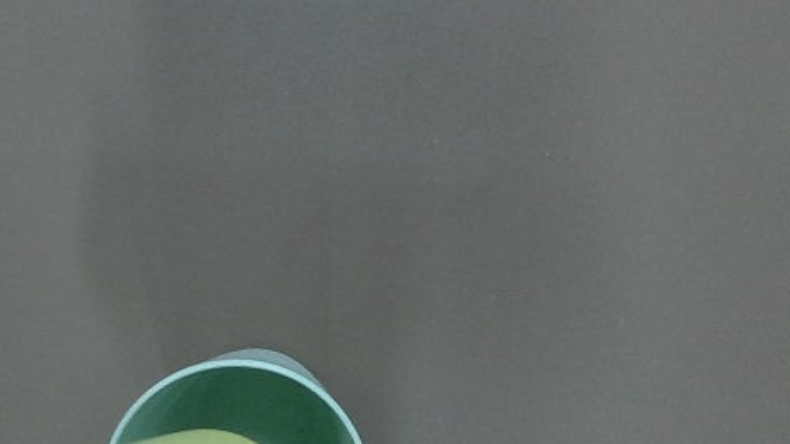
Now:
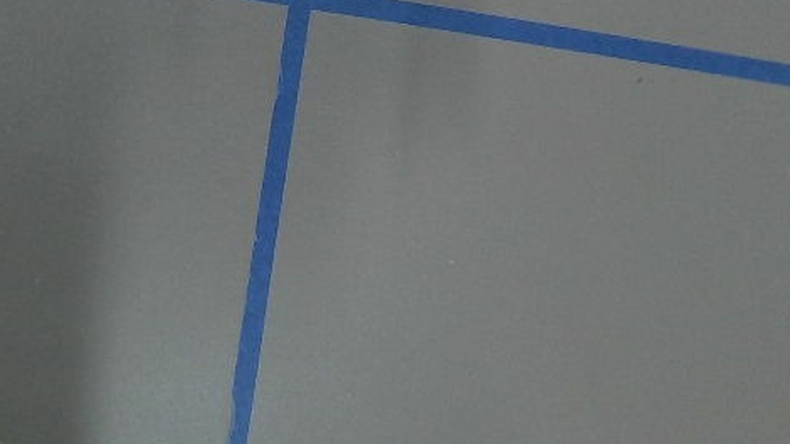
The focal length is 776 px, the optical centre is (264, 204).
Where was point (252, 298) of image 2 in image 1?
out of view
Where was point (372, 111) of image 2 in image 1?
out of view
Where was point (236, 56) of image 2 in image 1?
out of view
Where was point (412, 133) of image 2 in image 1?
out of view
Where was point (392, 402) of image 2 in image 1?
out of view
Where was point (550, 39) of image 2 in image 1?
out of view
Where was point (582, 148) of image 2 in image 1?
out of view
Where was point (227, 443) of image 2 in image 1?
out of view
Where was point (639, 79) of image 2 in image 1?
out of view
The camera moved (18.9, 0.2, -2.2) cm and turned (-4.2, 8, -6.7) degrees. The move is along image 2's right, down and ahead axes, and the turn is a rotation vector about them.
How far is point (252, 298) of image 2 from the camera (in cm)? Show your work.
Match in image 1: out of view, so can't triangulate
Depth ≈ 34.8 cm
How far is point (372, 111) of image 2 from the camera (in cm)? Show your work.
Match in image 1: out of view, so can't triangulate
Depth ≈ 34.7 cm
